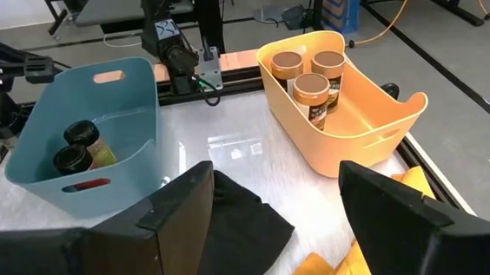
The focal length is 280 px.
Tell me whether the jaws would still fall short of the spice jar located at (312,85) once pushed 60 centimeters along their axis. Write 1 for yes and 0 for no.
0

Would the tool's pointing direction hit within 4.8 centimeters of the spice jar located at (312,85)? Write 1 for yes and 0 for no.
0

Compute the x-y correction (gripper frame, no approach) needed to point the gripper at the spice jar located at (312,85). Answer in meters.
0.083 meters to the right, 0.046 meters down

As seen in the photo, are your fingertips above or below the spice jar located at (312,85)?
below

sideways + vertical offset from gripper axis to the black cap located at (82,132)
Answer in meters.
0.261 meters to the left, 0.100 meters down

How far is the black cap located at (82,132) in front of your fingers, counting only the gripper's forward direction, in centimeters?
~28.2 centimeters

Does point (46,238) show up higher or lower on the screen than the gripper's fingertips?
lower

